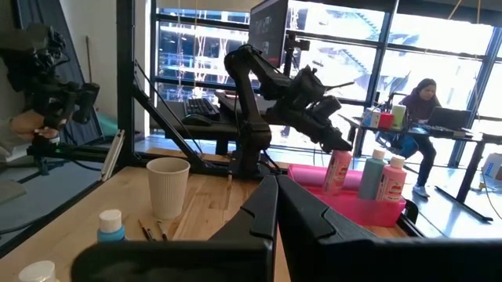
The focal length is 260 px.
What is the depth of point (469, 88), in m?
3.48
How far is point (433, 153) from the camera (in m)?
2.78
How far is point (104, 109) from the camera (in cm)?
331.9
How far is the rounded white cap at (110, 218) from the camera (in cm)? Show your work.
Real span ~ 2.8 cm
Opposite edges: (110, 210), (110, 232)
Span in pixels = 232 - 210 = 22 px
Depth = focal length * real span / span in pixels = 260 * 2.8 / 22 = 33.1 cm
